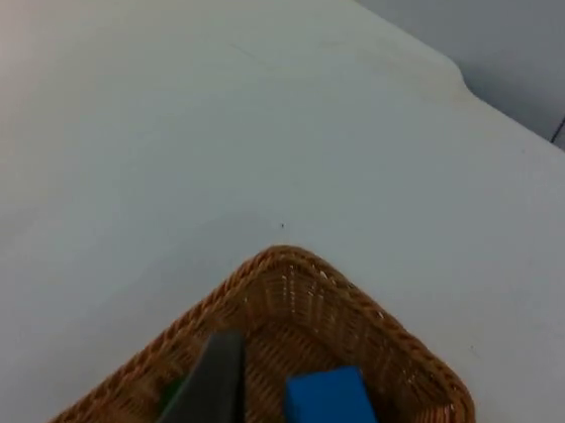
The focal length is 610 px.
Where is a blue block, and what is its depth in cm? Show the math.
Location: (327, 400)
Endpoints: (285, 398), (367, 398)
Span in pixels = 367 − 285 = 82 px
Physical span ≈ 5.4 cm
Depth = focal length × physical span ÷ span in pixels = 610 × 5.4 ÷ 82 = 40.2 cm
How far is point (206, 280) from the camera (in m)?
0.535
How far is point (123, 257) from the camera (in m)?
0.548
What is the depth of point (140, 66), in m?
0.702
